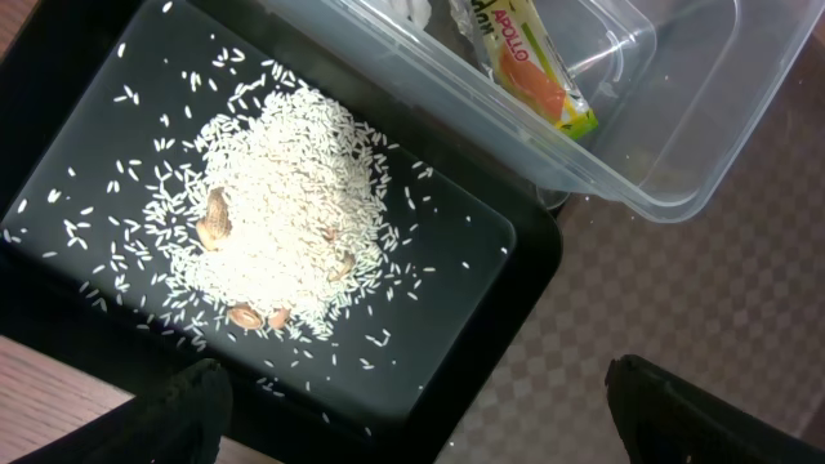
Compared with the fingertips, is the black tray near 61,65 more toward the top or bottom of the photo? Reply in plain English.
The black tray near 61,65 is nearer the top of the photo than the fingertips.

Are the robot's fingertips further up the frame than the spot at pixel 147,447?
Yes.

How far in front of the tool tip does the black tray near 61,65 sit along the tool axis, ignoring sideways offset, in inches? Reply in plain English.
Looking down the gripper's axis, the fingertips are behind the black tray near 61,65 by 5.7 inches.

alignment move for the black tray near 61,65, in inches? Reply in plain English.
To line the gripper up with the black tray near 61,65, it should move 6.8 inches left and 2.2 inches up.

